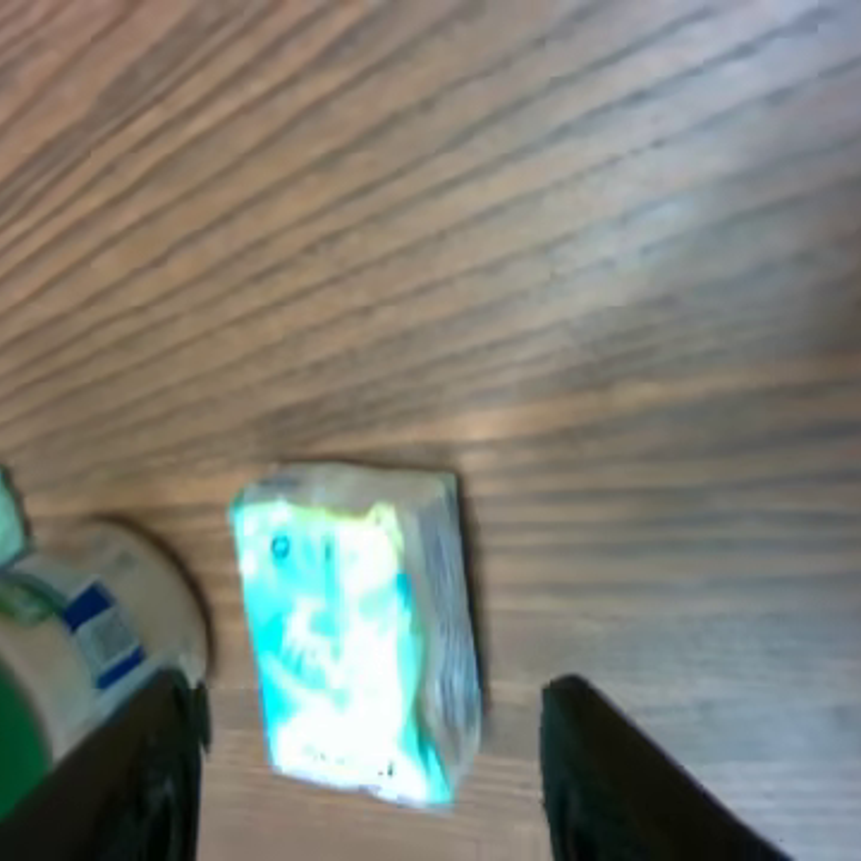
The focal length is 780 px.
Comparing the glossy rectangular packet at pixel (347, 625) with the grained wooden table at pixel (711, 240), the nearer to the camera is the grained wooden table.
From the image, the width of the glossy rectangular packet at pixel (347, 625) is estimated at 0.053 m.
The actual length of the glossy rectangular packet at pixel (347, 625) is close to 0.078 m.
